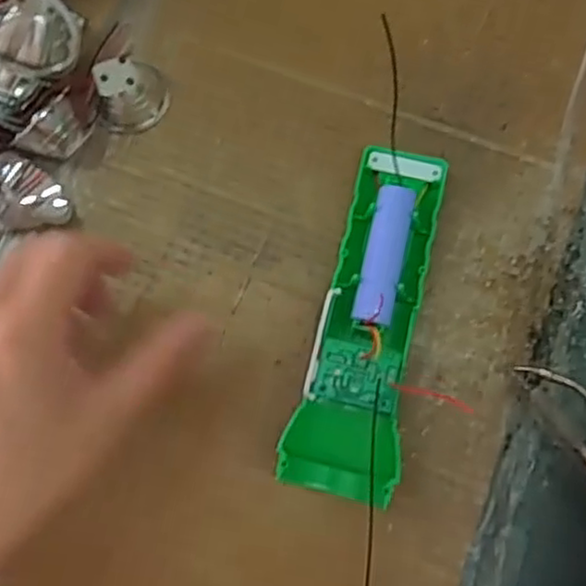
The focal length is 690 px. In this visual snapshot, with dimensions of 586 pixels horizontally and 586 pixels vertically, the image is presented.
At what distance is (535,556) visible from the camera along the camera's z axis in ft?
1.050

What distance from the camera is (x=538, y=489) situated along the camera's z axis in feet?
1.064

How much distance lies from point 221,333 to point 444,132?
0.152 m

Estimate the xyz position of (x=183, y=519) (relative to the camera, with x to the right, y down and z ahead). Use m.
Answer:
(-0.050, 0.103, 0.335)

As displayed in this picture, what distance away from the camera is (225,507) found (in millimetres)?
336

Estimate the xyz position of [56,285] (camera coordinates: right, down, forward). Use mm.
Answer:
(-85, -4, 253)

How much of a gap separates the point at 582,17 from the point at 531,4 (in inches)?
1.06

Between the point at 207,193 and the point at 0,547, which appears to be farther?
the point at 207,193

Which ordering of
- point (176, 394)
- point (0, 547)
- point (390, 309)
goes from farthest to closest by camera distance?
point (176, 394) → point (390, 309) → point (0, 547)

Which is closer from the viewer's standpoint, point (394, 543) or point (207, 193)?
point (394, 543)

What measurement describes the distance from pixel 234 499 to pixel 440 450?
0.098 m

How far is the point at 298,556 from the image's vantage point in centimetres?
32.8

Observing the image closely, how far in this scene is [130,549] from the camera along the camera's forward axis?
33.0cm

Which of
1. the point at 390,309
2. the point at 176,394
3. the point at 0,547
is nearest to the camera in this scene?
the point at 0,547

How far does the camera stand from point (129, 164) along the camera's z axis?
361 mm

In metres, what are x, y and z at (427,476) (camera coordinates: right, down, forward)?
(0.061, 0.082, 0.324)

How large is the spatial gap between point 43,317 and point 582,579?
25.0cm

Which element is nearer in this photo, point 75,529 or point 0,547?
point 0,547

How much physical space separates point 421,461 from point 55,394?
0.165 m

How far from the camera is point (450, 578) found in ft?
1.036

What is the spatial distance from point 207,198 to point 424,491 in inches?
6.89

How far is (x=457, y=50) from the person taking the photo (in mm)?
349

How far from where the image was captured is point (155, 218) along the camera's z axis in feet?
1.162
